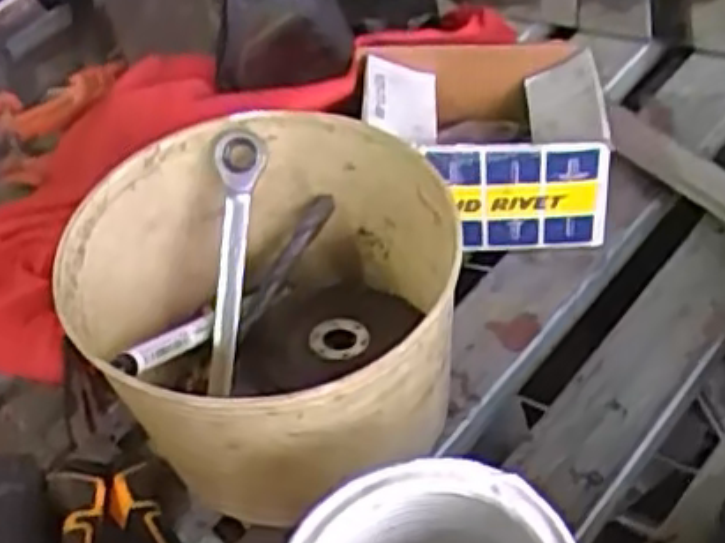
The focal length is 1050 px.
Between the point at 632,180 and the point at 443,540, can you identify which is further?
the point at 632,180

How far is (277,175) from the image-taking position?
50.7 centimetres

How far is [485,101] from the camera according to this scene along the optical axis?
1.860ft

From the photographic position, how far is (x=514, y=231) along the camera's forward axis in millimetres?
543

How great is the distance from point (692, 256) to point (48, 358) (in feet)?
1.110

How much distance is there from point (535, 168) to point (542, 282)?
0.070 m

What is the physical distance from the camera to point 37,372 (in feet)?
1.830

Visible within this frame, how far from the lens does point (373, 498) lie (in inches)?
14.40

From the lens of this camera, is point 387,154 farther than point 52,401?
No

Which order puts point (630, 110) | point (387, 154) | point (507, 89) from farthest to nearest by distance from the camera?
point (630, 110)
point (507, 89)
point (387, 154)

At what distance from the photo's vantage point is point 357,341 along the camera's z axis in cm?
49.5

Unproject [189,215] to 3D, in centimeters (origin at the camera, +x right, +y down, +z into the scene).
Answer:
(-8.2, -2.6, 51.0)

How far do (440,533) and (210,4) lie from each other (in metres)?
0.346

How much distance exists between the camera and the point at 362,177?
48.3 centimetres

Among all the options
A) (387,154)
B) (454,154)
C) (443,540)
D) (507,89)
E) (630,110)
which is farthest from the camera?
(630,110)

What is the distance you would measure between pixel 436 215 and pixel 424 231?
2.1 centimetres

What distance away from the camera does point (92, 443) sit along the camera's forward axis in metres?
0.501

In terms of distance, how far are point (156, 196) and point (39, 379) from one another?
0.427 feet

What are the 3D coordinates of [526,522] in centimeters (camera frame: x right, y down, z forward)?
(5.4, 8.3, 34.3)

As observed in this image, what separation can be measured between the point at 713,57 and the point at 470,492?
15.13 inches

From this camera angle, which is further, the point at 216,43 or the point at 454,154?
the point at 216,43

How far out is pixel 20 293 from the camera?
1.817ft

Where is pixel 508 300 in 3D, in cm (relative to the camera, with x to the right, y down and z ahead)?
(7.5, 1.5, 53.5)
